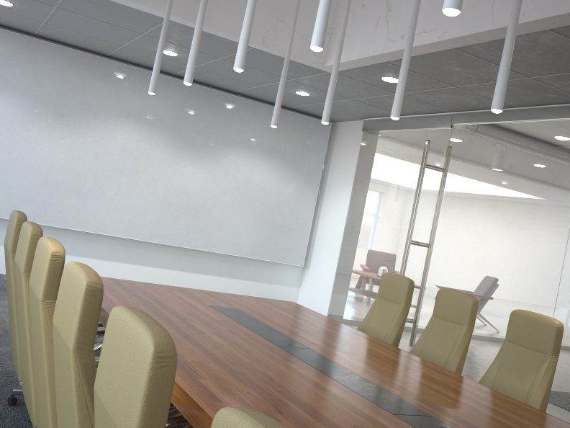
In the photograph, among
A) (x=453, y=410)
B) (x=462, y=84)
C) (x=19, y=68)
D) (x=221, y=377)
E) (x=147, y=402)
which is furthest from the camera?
(x=19, y=68)

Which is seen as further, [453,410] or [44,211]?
[44,211]

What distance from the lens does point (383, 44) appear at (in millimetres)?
6266

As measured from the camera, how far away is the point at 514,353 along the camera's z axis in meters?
4.80

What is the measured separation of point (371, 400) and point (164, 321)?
157cm

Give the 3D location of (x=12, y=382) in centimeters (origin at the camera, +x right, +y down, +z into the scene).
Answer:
(-219, 136, 509)

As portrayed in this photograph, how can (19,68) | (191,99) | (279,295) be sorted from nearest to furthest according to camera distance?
(19,68) → (191,99) → (279,295)

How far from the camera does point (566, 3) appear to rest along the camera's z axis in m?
4.46

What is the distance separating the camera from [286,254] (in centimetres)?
1060

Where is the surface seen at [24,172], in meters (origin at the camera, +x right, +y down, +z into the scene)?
(-3.54, -0.56, 8.55)

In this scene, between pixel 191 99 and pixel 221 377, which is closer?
pixel 221 377

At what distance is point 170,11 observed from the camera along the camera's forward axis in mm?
5959

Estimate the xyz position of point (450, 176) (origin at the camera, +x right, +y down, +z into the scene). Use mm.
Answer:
(2121, -488, 8281)

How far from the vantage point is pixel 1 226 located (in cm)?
867

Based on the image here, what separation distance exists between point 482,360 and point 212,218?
4525 millimetres

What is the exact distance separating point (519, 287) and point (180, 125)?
17.3 ft

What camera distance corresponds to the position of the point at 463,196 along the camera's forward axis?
8.03 metres

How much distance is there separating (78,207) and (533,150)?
597 cm

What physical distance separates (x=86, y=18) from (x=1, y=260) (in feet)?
12.0

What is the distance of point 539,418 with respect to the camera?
3696mm

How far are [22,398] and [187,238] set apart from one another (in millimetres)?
5073

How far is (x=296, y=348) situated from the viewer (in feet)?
14.0
